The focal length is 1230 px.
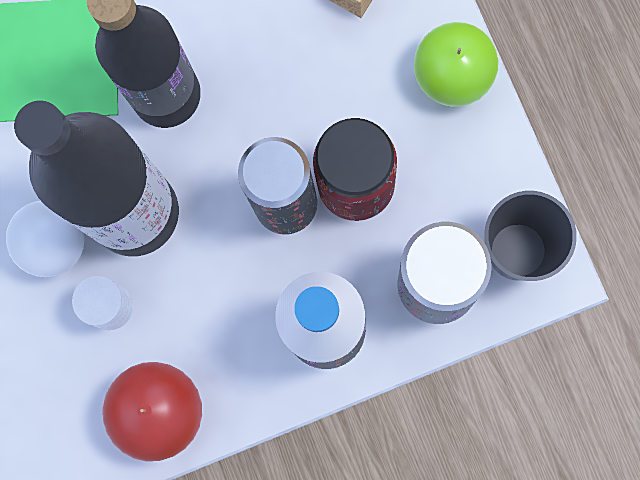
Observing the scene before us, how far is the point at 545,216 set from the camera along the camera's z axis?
97.6cm

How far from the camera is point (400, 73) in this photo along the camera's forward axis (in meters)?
1.046

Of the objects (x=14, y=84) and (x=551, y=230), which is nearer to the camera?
(x=551, y=230)

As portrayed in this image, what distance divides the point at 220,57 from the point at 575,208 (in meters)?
0.948

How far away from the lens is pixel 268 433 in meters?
1.005

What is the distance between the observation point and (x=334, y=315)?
32.56 inches

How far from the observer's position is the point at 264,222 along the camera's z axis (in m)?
0.990

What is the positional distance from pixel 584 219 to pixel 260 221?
96.4 centimetres

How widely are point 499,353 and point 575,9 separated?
1.798ft

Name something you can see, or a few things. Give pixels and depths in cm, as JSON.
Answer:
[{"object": "can", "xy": [278, 184], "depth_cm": 89.9}, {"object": "bottle", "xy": [321, 320], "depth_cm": 82.7}]

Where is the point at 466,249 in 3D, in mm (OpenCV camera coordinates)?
(107, 7, 898)

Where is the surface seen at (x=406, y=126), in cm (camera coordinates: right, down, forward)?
(7.3, -9.6, 103.9)

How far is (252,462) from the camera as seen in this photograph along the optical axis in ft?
6.008

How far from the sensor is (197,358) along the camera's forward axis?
1.016 metres

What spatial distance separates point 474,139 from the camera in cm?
103.4

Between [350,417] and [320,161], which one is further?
[350,417]

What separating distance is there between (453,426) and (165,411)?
0.952 m
